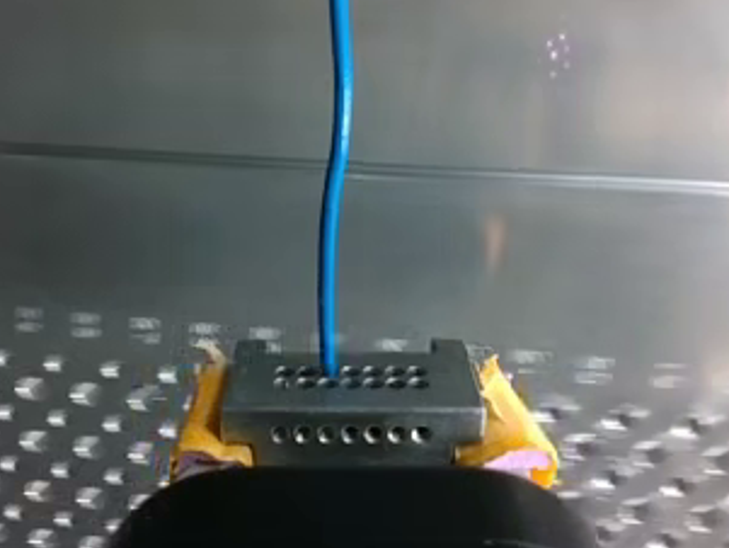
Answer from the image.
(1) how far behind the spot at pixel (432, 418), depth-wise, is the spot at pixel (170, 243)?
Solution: 113 millimeters.
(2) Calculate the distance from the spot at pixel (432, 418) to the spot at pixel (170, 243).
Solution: Roughly 136 millimeters in a straight line.
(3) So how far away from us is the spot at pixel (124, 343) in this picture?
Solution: Its depth is about 234 millimeters.
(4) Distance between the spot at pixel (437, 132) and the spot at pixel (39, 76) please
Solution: Around 117 millimeters.
